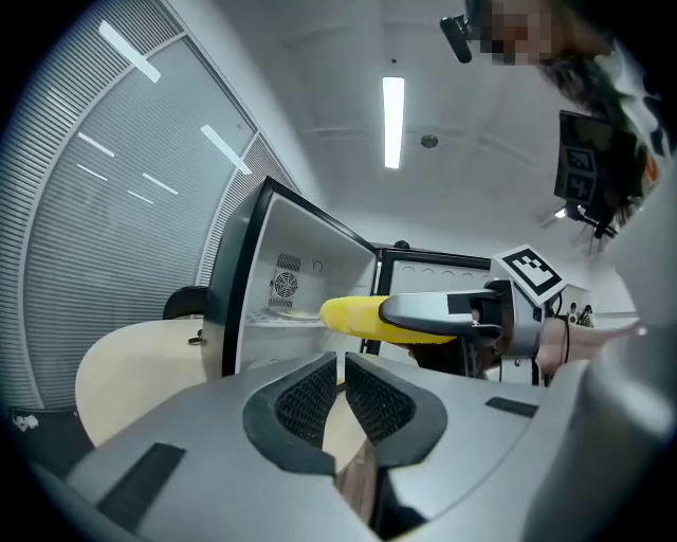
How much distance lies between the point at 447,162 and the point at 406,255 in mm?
2932

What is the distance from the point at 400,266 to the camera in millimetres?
470

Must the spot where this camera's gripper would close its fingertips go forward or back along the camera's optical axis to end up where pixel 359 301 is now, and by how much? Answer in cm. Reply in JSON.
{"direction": "forward", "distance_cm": 6.2}

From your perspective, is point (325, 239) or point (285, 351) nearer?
point (325, 239)

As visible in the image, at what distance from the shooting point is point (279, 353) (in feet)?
1.55

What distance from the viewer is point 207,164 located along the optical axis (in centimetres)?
81.3

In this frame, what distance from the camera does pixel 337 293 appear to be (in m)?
0.57

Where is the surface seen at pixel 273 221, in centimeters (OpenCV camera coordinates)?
(-15.0, -11.3, 33.7)

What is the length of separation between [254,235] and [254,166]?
1.52m

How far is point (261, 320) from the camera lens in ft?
1.00

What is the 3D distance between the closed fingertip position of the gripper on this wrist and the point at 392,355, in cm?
37.5

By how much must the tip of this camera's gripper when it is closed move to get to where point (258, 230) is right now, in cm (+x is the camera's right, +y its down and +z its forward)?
(-13.7, -12.0, 12.4)

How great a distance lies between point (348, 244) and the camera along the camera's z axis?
0.44 metres

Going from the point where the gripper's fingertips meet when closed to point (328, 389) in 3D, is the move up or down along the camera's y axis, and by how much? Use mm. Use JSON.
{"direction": "down", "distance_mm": 23}

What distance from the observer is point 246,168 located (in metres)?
1.16

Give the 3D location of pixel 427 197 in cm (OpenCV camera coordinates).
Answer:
(167.5, -141.7, 265.3)

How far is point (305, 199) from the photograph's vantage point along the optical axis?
0.975ft

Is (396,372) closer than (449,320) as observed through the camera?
Yes

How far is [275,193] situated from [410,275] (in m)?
0.41

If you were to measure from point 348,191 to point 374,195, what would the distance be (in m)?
0.54

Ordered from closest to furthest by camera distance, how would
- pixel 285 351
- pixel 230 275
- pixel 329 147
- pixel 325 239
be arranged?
pixel 230 275 < pixel 325 239 < pixel 285 351 < pixel 329 147

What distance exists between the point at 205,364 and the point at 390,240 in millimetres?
2787

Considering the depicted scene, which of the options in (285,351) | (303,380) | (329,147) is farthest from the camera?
(329,147)

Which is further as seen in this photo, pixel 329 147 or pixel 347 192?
pixel 347 192

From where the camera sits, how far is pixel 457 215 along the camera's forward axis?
249.3 centimetres

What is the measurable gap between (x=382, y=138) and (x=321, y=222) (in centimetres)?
263.2

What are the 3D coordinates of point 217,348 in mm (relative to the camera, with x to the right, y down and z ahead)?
(-215, 136, 224)
